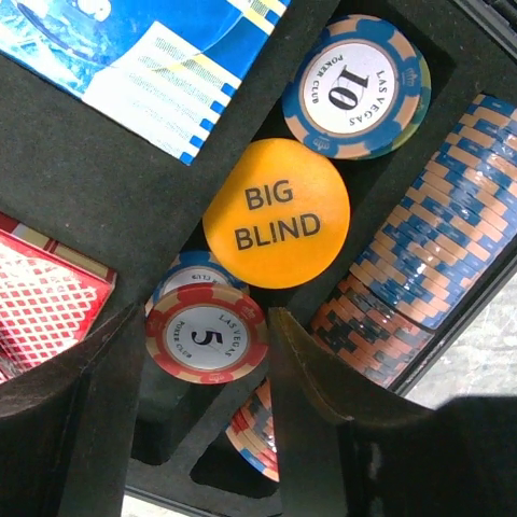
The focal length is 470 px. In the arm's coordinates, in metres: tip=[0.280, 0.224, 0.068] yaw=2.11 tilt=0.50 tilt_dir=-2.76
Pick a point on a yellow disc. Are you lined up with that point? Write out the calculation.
Yellow disc: at (277, 214)
Spot straight below the gripper: (205, 314)
Error right in the picture ~ 0.023 m
Error up in the picture ~ 0.029 m
Picture right, in the arm's axes = (cos(yaw), sin(yaw)) = (cos(2.11), sin(2.11)) = (-0.513, 0.858)
Picture up, in the arm's axes = (-sin(yaw), cos(yaw)) = (-0.858, -0.513)
Move = error right * picture right + error up * picture up = 0.023 * (-0.513, 0.858) + 0.029 * (-0.858, -0.513) = (-0.037, 0.005) m
New position = tip + move = (0.280, 0.224) + (-0.037, 0.005) = (0.243, 0.229) m
Distance to move = sqrt((-0.037)**2 + 0.005**2) = 0.037 m
Lined up (within 0.02 m)? 0.037 >= 0.02, so no
